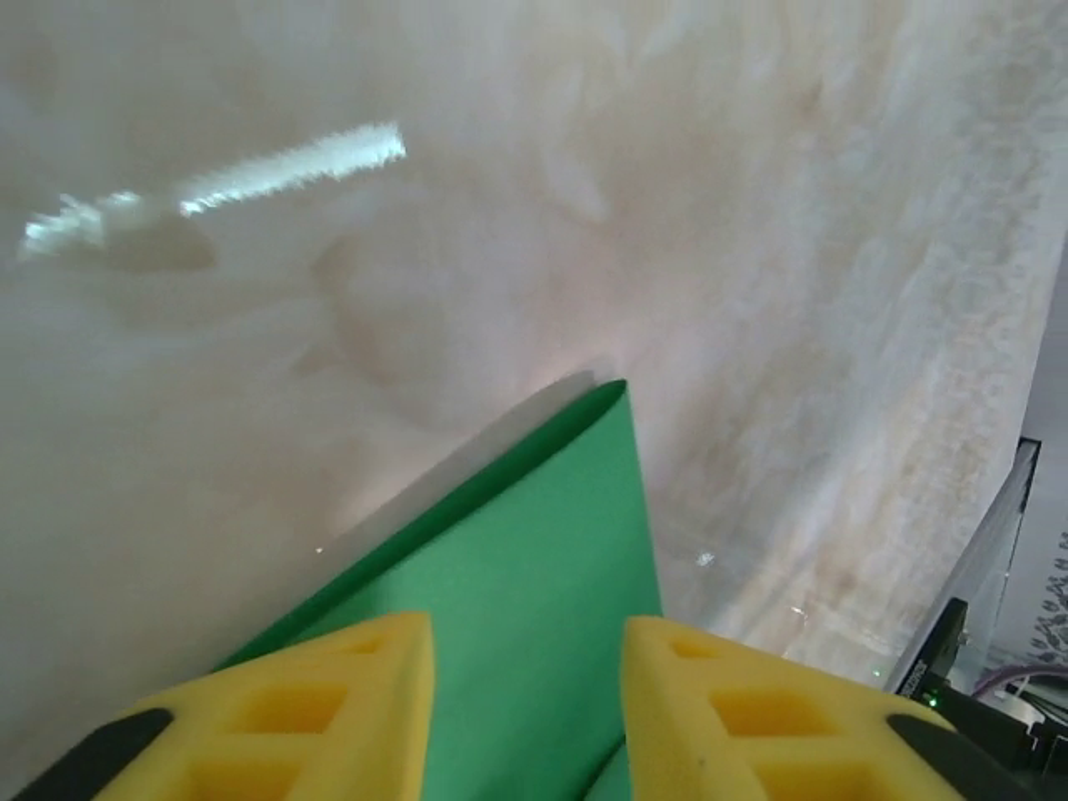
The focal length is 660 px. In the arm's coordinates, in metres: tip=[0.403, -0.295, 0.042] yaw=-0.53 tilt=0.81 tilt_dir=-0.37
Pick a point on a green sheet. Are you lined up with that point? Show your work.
Green sheet: pixel (528, 566)
Going straight down, the gripper lands at: (430, 581)
Error right in the picture ≈ 0.022 m
Error up in the picture ≈ -0.007 m, ignoring height (the point only appears above the landing spot because of the viewpoint)
Picture right, in the arm's axes = (cos(yaw), sin(yaw)) = (cos(-0.53), sin(-0.53)) = (0.863, -0.506)
Picture up, in the arm's axes = (-sin(yaw), cos(yaw)) = (0.506, 0.863)
Move = error right × picture right + error up × picture up = 0.022 × (0.863, -0.506) + (-0.007) × (0.506, 0.863) = (0.015, -0.017) m
Target = tip + move = (0.403, -0.295) + (0.015, -0.017) = (0.418, -0.312) m
Length of the move = √(0.015² + (-0.017)²) = 0.023 m
Lined up (within 0.02 m)? 0.023 ≥ 0.02, so no
